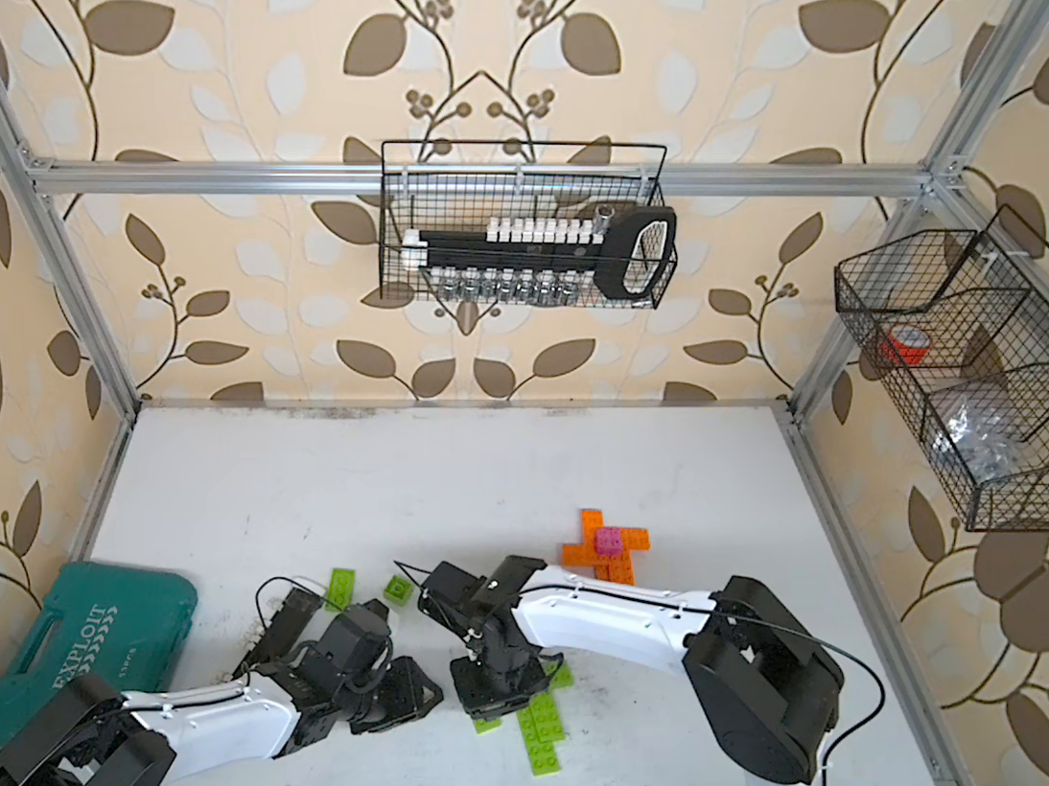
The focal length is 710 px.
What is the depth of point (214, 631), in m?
0.967
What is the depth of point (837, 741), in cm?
53.0
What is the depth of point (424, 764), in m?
0.856
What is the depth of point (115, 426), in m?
1.260
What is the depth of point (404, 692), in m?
0.785
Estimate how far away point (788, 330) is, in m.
1.139
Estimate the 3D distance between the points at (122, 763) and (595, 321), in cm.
93.6
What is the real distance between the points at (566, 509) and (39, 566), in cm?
76.8
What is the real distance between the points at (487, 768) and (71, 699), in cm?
52.9
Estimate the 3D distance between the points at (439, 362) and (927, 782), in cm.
87.0
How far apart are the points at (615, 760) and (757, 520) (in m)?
0.452
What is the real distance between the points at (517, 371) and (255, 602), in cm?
63.8
